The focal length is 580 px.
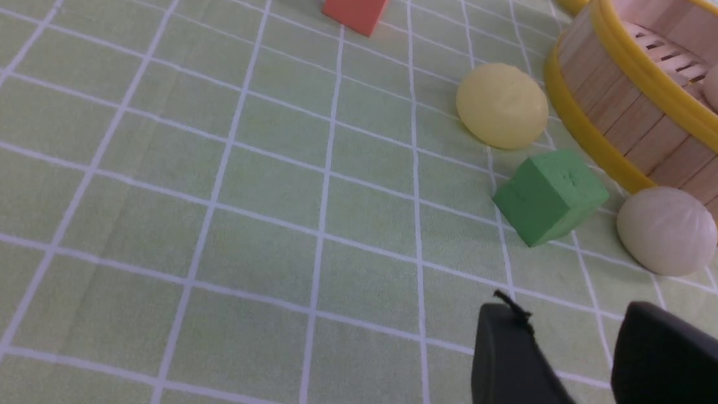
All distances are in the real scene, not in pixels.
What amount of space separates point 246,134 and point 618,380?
20.1cm

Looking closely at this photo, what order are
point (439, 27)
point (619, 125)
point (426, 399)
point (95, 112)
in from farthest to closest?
point (439, 27), point (619, 125), point (95, 112), point (426, 399)

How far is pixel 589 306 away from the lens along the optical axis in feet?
0.95

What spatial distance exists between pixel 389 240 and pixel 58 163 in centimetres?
14.1

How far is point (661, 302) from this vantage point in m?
0.32

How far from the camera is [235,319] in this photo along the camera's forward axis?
210 millimetres

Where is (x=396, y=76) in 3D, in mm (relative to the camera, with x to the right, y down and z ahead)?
(23, -78, 358)

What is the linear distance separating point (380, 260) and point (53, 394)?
135mm

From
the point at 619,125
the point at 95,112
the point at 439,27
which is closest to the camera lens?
the point at 95,112

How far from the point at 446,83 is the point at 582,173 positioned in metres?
0.11

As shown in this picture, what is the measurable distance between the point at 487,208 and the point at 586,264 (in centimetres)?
6.0

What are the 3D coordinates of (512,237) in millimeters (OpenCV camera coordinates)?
(79, 18, 302)

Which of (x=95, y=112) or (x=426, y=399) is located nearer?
(x=426, y=399)

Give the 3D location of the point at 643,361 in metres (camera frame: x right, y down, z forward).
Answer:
(0.052, 0.029, 0.107)

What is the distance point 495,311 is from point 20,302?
15.4cm

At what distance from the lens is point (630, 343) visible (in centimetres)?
11.2

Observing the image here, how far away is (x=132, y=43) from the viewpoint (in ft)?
0.93

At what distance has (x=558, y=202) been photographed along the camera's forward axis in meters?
0.28

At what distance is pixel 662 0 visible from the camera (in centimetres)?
47.9

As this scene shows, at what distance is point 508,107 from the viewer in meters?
0.33

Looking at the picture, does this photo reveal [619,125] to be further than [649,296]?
Yes

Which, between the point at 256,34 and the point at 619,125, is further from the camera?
the point at 619,125

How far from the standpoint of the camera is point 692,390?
9.4 centimetres
